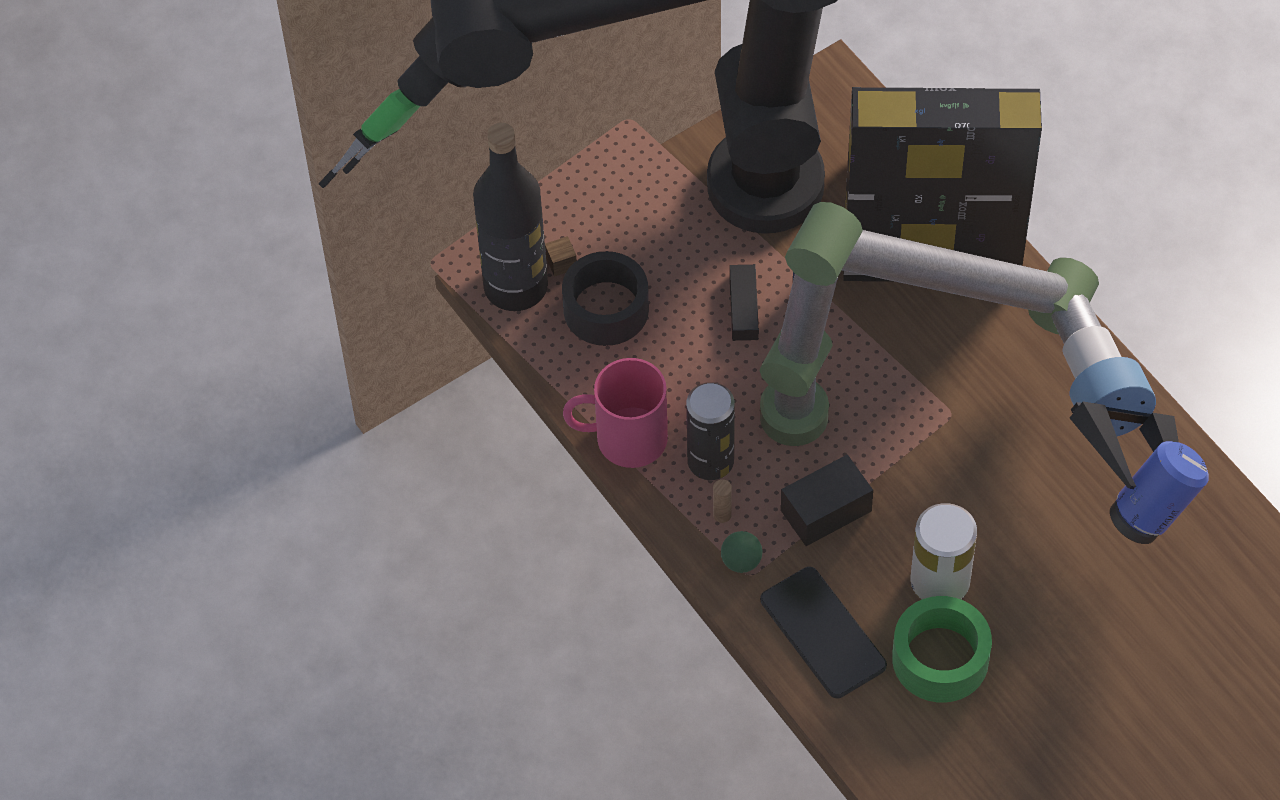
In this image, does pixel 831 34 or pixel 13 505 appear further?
pixel 831 34

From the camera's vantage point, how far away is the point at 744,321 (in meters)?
3.785

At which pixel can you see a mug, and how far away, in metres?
(627, 412), 3.748 metres

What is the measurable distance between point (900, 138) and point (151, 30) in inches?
68.28

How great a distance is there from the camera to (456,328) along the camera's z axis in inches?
178.34

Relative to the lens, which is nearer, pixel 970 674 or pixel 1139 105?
pixel 970 674

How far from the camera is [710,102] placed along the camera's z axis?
4497 millimetres

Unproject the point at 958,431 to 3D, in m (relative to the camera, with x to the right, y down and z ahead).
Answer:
(0.363, 0.036, 3.731)

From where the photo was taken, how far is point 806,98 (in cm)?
373.9

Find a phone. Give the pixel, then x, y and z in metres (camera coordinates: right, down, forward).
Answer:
[823,632], at (0.201, 0.255, 3.593)

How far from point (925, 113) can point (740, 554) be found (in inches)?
20.63

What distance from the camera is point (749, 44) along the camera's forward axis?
11.953ft

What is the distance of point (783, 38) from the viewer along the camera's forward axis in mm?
3600

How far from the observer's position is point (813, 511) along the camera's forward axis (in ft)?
11.892

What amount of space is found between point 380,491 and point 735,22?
0.952 m

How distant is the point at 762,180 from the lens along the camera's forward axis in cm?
382.9

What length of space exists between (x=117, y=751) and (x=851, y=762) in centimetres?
123.6

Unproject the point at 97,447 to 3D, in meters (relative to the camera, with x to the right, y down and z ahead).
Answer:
(-0.759, 0.066, 4.586)

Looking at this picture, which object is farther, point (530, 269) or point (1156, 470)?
point (530, 269)
